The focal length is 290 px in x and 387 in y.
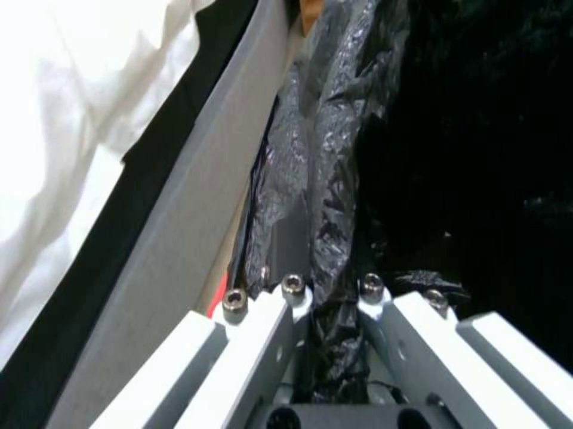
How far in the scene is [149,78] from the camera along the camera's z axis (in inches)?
14.83

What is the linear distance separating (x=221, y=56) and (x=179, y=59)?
26.8cm

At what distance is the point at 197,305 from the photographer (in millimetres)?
558

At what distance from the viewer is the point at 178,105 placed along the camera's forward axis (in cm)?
52.5

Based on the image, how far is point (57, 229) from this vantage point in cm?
28.6

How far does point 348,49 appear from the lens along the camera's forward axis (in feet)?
0.378

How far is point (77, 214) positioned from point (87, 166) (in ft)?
0.131

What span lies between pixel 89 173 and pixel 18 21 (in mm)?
115

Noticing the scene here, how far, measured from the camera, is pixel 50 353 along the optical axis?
12.44 inches

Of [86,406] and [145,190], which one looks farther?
[145,190]

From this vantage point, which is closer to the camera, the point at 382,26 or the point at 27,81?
the point at 382,26

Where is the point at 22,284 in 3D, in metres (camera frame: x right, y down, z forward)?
(-0.234, 0.047, 0.257)

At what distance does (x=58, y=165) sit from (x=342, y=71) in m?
0.292

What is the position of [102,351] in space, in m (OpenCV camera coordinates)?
(-0.235, 0.133, 0.372)

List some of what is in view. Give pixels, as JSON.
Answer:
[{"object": "crinkly black bag", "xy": [334, 179]}]

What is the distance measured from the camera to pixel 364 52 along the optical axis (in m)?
0.115

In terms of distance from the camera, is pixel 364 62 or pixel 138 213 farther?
pixel 138 213

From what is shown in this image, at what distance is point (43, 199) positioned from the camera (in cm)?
26.6
